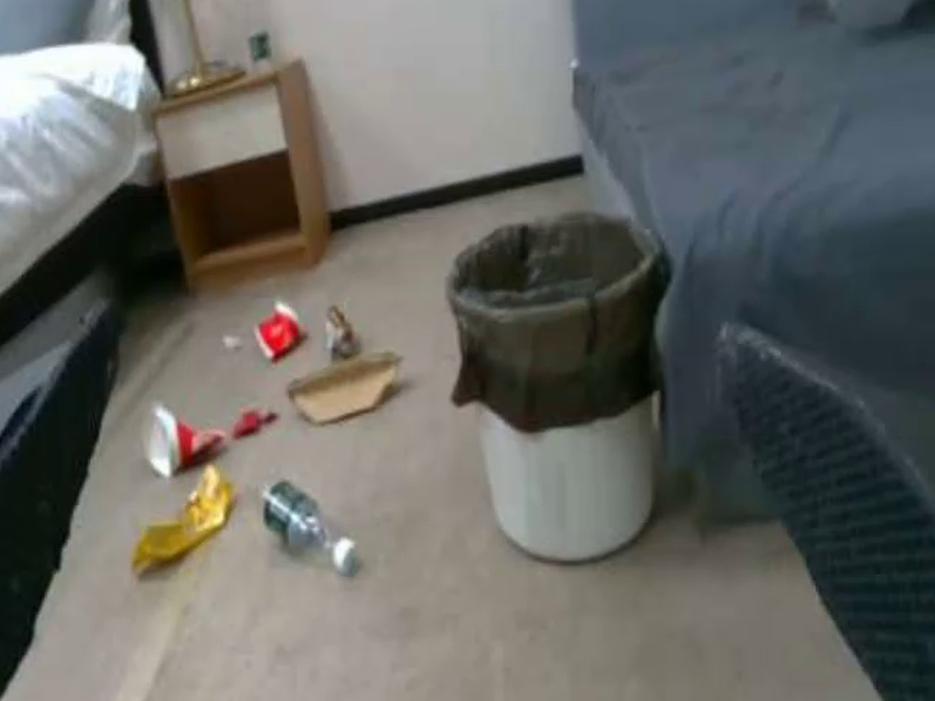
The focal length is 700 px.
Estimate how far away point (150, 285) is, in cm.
223.2
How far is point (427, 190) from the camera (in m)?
2.219
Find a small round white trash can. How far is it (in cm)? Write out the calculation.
Pixel: (570, 487)
Edges: (489, 484), (654, 478)
Span in pixels = √((654 - 489)² + (484 - 478)²) = 165 px
Actual span ≈ 19.2 cm
Depth = focal length × actual span / span in pixels = 700 × 19.2 / 165 = 81.5 cm
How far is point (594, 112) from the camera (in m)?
1.386
